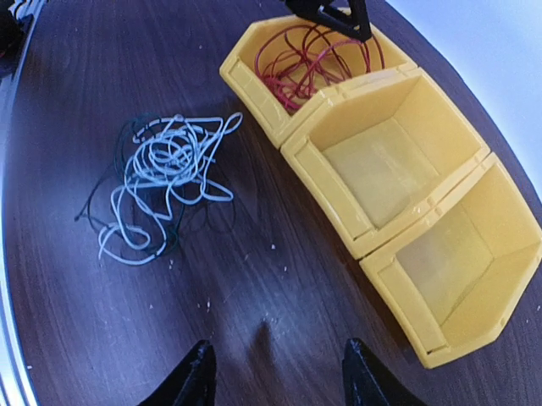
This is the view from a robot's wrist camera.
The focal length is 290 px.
Looking down the gripper's axis, the fingertips are behind the yellow plastic three-compartment bin at 424,206 by 11.6 centimeters.
Lining up the fingers on the yellow plastic three-compartment bin at 424,206 means moving them 11.0 centimeters to the right and 0.5 centimeters up.
Counting only the direction the gripper points, the end yellow plastic bin at 452,277 is ahead of the jaw tips by 14.2 centimeters.
For the fingers to line up with the end yellow plastic bin at 452,277, the hand should shift 18.6 centimeters to the right.
